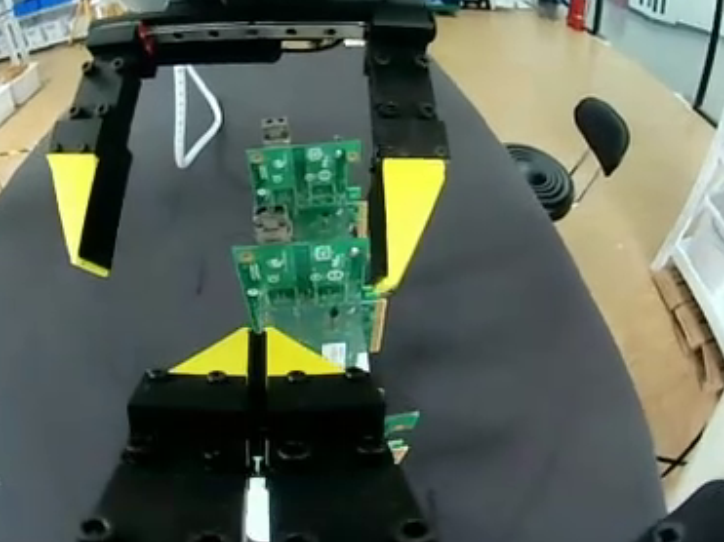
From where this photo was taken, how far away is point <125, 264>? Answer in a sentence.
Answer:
Measured from the camera, point <125, 264> is 34cm away.
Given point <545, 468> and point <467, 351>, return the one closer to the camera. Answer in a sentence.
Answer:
Weighing point <545, 468> against point <467, 351> for camera distance, the nearer is point <545, 468>.
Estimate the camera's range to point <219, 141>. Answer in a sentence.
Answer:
The distance between the lens and point <219, 141> is 48cm.
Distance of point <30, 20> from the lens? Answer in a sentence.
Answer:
Looking through the camera, point <30, 20> is about 271cm away.
